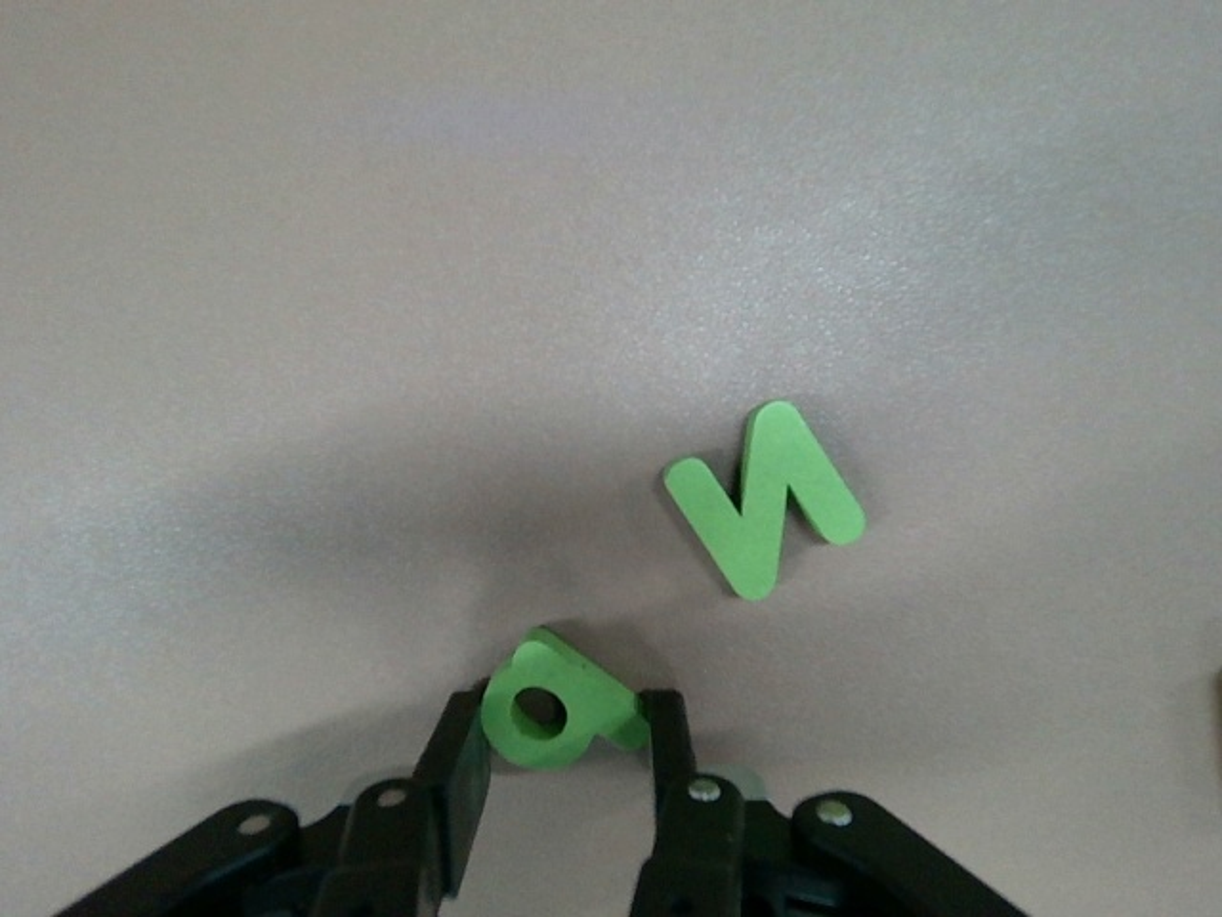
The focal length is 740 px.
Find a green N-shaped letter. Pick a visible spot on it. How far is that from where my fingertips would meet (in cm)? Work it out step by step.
Where the fingertips would meet: at (566, 730), depth: about 16.4 cm
Green N-shaped letter: at (787, 463), depth: about 14.4 cm
Ahead = object depth - fingertip depth = 14.4 - 16.4 = -2.0 cm
Right of the fingertips: about 4.4 cm
Down from the fingertips: about -5.9 cm
Total distance = sqrt(ahead^2 + right^2 + down^2) = sqrt((-2.0)^2 + 4.4^2 + (-5.9)^2) = 7.6 cm
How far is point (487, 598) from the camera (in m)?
0.16
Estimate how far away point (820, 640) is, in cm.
15.3
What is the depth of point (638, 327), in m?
0.15
